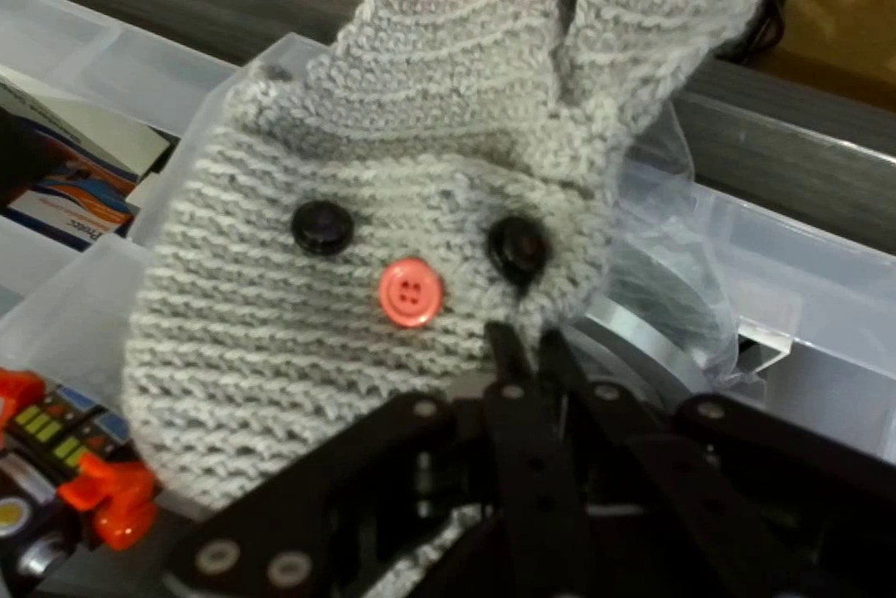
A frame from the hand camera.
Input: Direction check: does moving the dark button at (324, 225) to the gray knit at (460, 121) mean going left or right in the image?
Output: right
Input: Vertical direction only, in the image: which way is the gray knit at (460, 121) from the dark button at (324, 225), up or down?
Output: up
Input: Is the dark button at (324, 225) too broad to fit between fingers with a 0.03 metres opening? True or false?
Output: false
